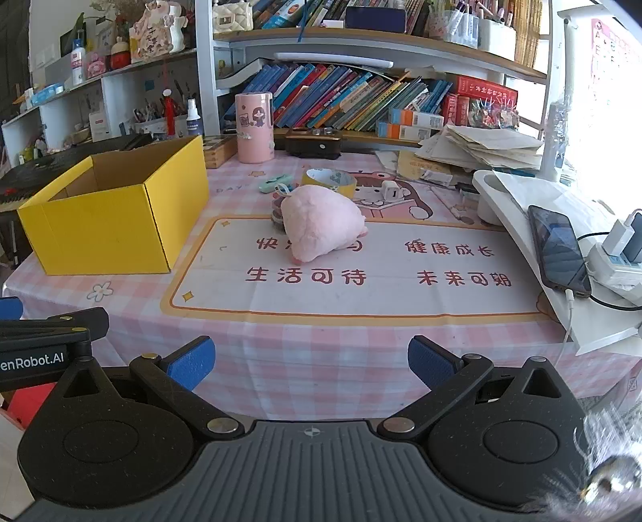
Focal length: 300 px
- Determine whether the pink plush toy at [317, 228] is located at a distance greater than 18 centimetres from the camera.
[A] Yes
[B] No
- A
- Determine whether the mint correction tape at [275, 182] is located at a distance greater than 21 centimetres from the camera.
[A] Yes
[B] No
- A
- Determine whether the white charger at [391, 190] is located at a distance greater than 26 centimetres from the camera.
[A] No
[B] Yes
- B
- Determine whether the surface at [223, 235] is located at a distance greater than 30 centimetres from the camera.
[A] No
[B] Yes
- B
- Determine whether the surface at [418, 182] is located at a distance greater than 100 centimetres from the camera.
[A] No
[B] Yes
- A
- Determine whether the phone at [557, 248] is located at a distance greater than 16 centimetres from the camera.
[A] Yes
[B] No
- A
